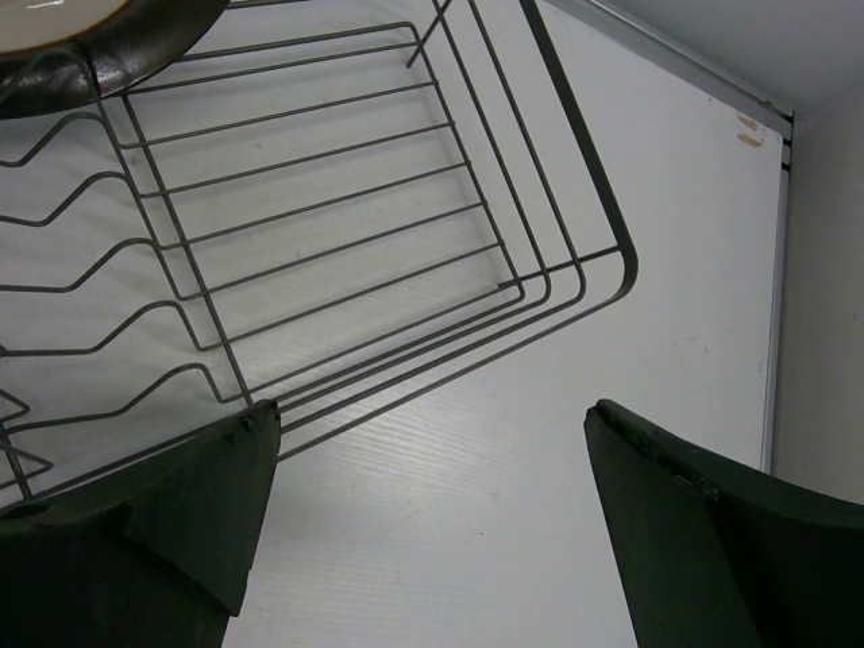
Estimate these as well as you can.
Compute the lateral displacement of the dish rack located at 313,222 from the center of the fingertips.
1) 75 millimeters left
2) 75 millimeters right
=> 1
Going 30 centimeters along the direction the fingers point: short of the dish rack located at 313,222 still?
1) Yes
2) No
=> 2
